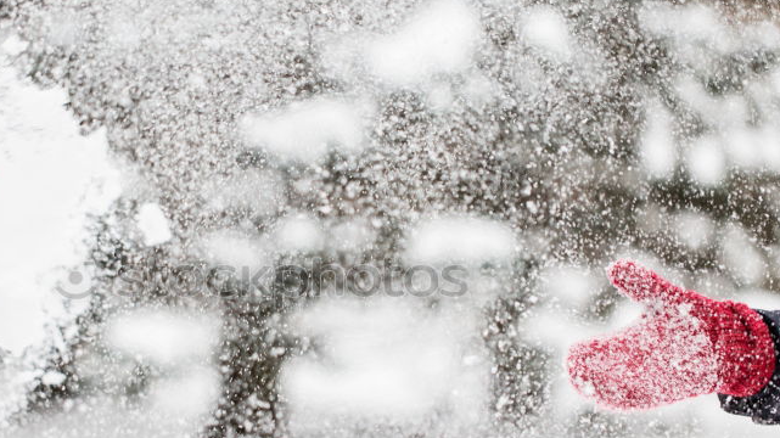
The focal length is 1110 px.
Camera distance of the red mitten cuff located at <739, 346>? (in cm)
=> Close to 121.8 cm.
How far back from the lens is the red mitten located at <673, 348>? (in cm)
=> 119.9 cm from the camera.
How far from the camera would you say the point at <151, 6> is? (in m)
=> 1.225 m.
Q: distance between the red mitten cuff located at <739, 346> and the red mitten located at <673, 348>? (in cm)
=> It comes to 8.1 cm.
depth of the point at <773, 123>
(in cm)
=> Depth: 133.2 cm.
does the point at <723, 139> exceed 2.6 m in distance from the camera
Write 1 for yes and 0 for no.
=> 0
